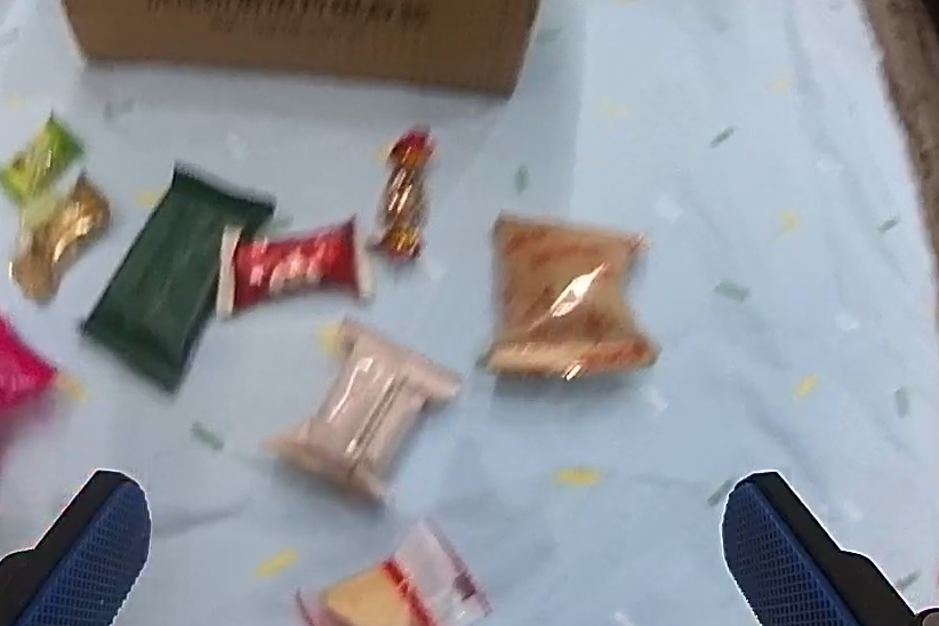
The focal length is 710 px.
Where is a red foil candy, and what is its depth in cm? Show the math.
Position in the image: (257, 271)
Opposite edges: (220, 273), (364, 254)
Apparent size = sqrt((364 - 220)**2 + (273 - 254)**2) = 145 px
Actual size ~ 6.1 cm
Distance from the camera = focal length * actual size / apparent size = 710 * 6.1 / 145 = 29.9 cm
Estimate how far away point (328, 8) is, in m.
0.300
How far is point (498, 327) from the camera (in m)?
0.293
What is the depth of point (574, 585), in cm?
24.6
